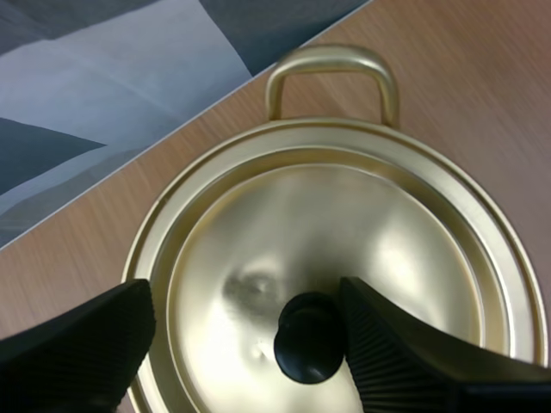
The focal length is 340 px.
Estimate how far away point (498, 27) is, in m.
0.21
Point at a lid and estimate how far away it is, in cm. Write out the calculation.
Location: (301, 204)
Edges: (135, 241), (505, 219)
Span in the image = √((505 − 135)² + (241 − 219)²) = 371 px
True span ≈ 16.2 cm
Distance = focal length × true span / span in the image = 340 × 16.2 / 371 = 14.8 cm
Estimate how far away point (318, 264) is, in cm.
15.6
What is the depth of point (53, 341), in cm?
7.1
